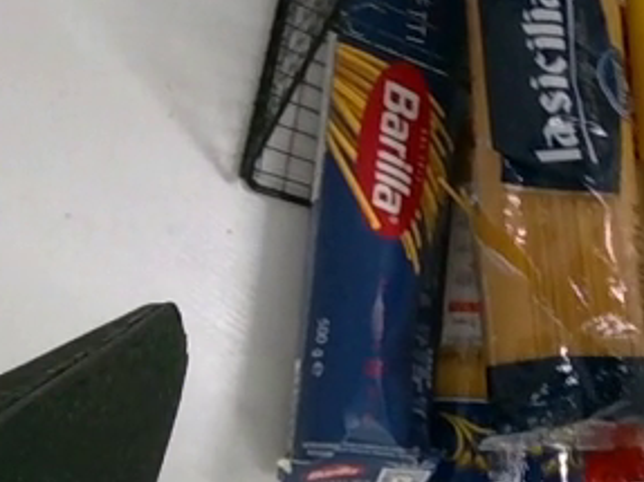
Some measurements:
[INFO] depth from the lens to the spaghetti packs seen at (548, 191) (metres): 0.326
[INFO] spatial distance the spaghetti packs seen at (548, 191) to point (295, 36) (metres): 0.159
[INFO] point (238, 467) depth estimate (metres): 0.376
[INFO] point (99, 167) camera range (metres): 0.382
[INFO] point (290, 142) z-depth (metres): 0.415
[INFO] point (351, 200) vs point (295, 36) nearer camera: point (351, 200)
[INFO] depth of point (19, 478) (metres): 0.105
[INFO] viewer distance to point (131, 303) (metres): 0.375
